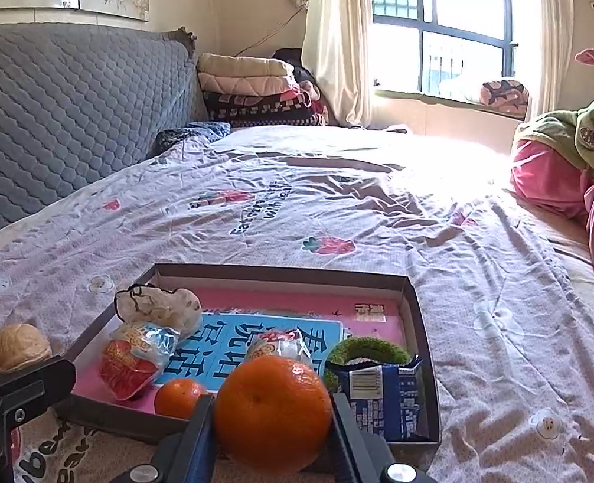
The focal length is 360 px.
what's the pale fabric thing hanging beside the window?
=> a curtain
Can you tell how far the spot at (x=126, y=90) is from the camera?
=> About 1.179 m.
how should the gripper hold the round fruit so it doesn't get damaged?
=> gently, without squeezing hard
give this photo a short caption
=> gripper holding fruit over a bed
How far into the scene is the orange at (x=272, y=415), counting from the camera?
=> About 0.091 m.
